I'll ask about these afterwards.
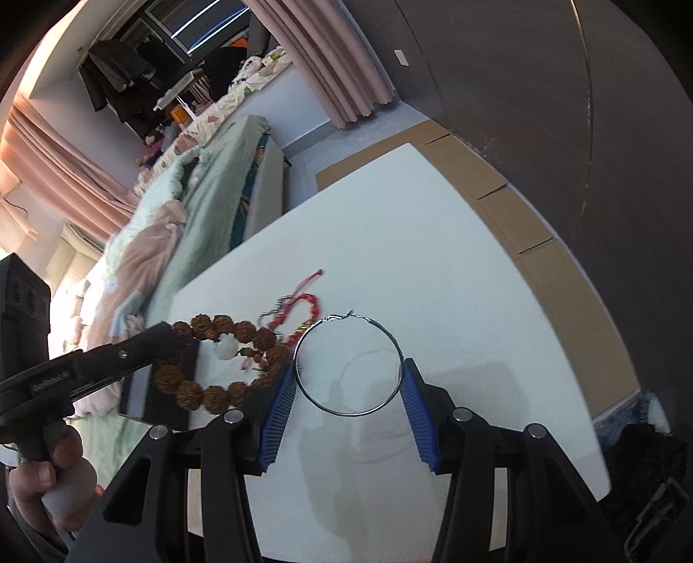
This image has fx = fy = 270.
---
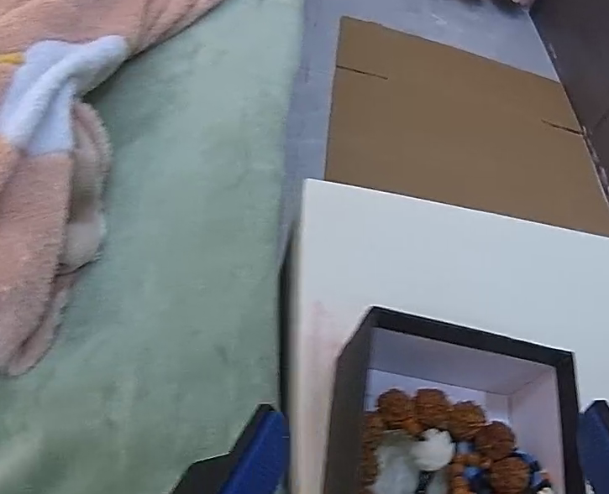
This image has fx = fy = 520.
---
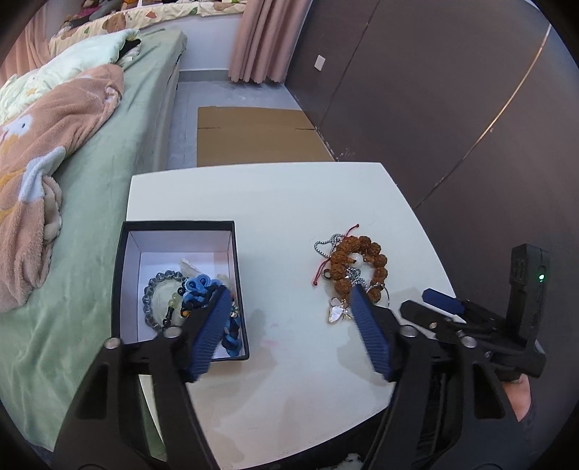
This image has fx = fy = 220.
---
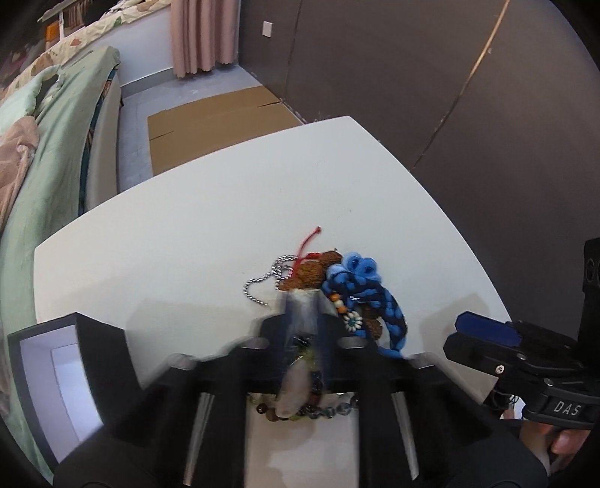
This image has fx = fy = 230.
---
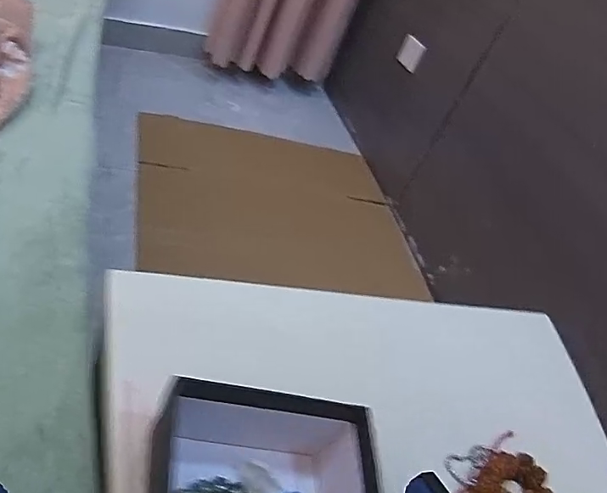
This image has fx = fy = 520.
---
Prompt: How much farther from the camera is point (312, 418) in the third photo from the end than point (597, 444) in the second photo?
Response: 7.4cm

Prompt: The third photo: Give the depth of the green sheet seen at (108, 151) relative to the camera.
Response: 26.1cm

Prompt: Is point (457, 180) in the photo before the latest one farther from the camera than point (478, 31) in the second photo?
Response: no

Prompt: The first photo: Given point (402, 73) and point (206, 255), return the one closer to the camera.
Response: point (206, 255)

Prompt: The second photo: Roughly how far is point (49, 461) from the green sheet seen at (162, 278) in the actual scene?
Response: 11.3cm

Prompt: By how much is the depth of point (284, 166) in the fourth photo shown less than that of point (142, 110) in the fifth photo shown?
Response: 115.5cm

